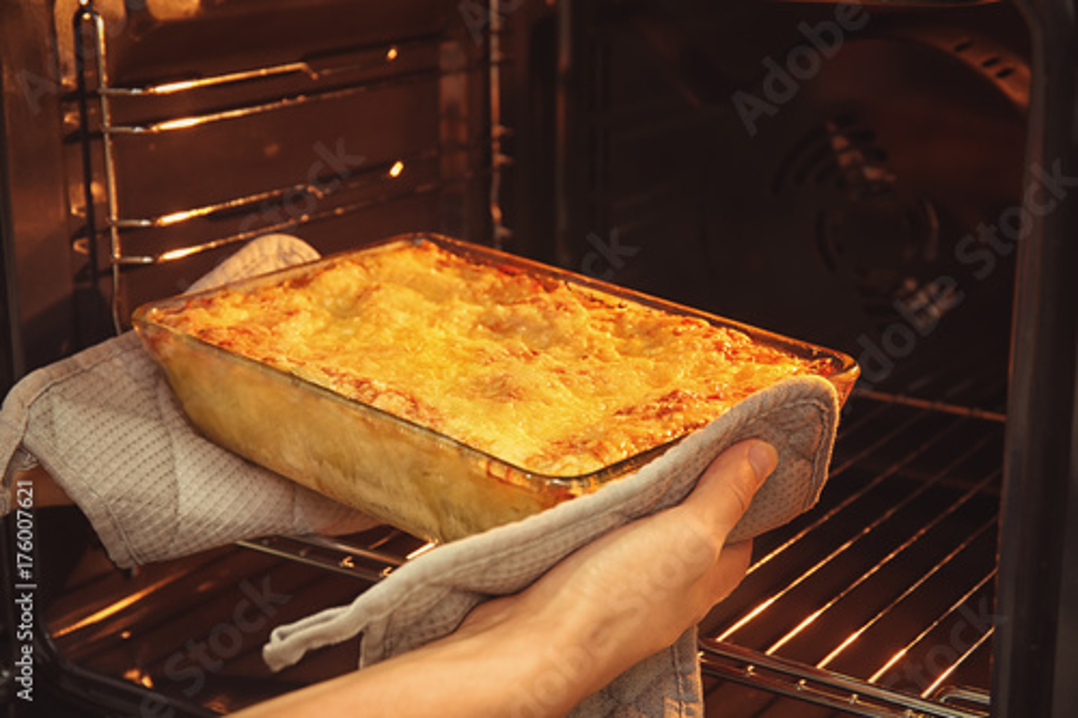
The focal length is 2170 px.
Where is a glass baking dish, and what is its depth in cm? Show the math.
Pixel: (380, 436)
Edges: (186, 410), (846, 397)
Span in pixels = sqrt((846 - 186)^2 + (410 - 397)^2) = 660 px
Real span: about 31.0 cm
Distance from the camera = focal length * real span / span in pixels = 2170 * 31.0 / 660 = 101.9 cm
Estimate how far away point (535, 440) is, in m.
0.98
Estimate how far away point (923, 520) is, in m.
1.25
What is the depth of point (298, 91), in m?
1.20
